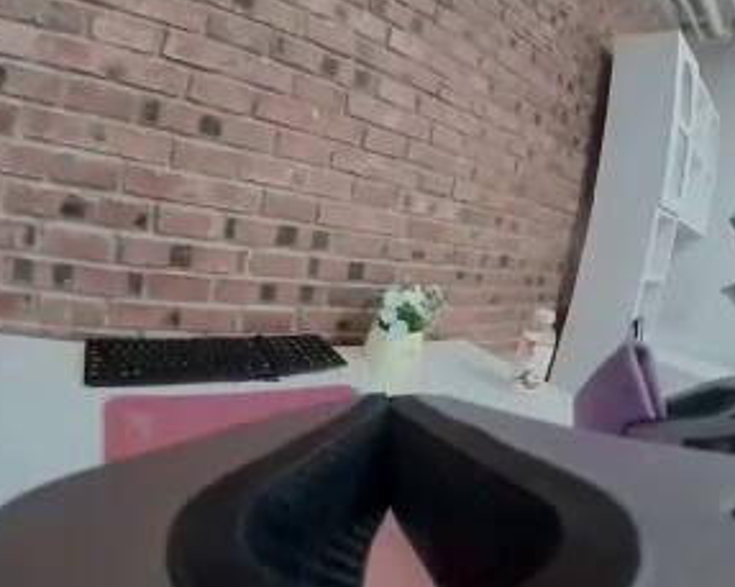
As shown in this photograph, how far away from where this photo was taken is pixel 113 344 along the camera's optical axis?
0.58 m

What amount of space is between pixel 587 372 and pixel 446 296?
28.41 inches

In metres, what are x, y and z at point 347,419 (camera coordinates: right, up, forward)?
(-0.005, -0.033, 0.103)

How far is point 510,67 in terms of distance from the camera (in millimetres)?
947

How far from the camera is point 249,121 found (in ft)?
2.08

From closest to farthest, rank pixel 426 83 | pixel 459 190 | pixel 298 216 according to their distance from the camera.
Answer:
pixel 298 216 → pixel 426 83 → pixel 459 190

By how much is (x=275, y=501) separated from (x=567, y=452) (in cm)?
6.0

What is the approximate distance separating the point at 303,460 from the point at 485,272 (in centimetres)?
111.8

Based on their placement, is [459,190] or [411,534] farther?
[459,190]

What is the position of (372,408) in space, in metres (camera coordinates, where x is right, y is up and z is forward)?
(0.001, -0.032, 0.107)

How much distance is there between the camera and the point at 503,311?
4.105ft

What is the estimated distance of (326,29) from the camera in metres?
0.64

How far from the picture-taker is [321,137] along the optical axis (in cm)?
71.7

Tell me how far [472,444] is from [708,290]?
2494 mm

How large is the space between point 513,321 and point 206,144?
1111 millimetres

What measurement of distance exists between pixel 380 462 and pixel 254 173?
658 millimetres

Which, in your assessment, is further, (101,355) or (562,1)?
(562,1)

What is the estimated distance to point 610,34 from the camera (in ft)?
4.01

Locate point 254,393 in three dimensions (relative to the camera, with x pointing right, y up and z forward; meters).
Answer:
(-0.176, -0.160, 0.608)

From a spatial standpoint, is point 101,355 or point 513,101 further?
point 513,101

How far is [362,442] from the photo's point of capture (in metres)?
0.10

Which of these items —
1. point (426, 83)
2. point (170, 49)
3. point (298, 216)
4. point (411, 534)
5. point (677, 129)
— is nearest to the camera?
point (411, 534)

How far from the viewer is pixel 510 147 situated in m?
1.04
